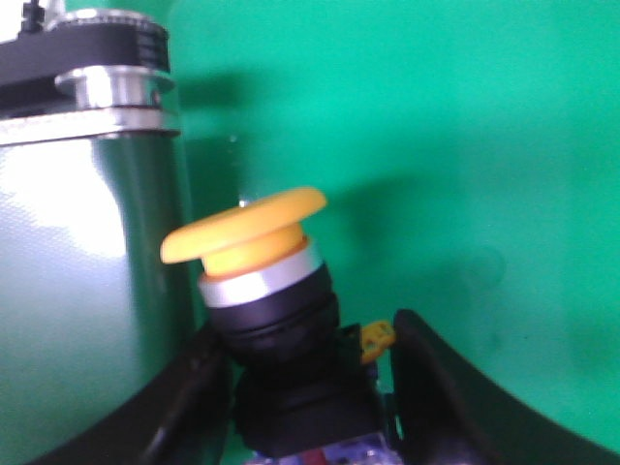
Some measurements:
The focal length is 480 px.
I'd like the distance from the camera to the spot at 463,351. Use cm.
Approximately 18.6 cm.

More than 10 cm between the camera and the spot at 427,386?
nope

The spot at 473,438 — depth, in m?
Roughly 0.067 m.

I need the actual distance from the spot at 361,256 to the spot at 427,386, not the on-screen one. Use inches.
Straight line: 4.1 in.

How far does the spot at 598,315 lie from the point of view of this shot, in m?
Maybe 0.187 m.

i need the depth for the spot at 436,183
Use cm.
18.3 cm, roughly.

